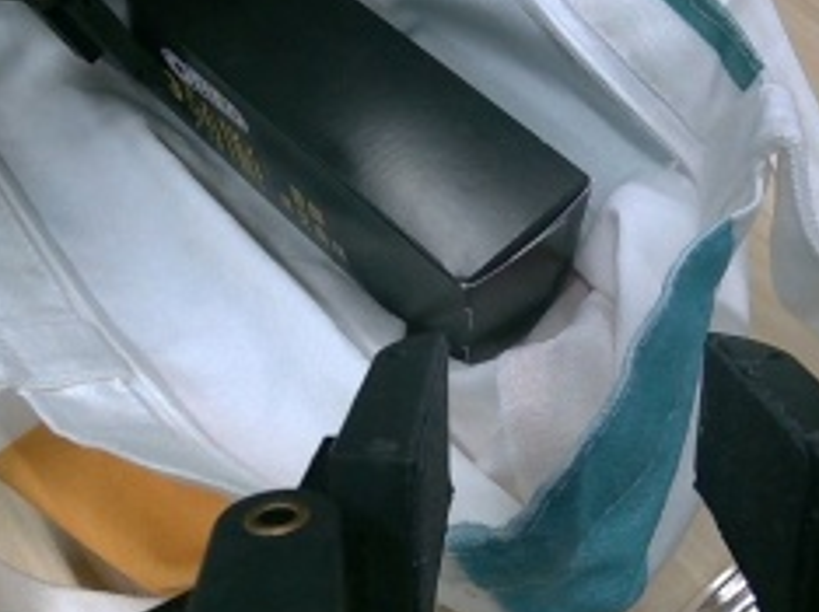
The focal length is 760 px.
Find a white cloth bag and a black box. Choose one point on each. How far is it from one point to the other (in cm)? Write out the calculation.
White cloth bag: pixel (169, 337), depth: about 20.3 cm
Black box: pixel (425, 190), depth: about 19.4 cm
Difference across the image: about 7.9 cm
Depth difference = 20.3 - 19.4 = 0.9 cm
Total distance = sqrt(difference across the image^2 + depth difference^2) = sqrt(7.9^2 + 0.9^2) = 8.0 cm
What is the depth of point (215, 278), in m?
0.211
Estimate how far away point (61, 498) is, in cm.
18.2
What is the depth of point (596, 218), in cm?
21.2
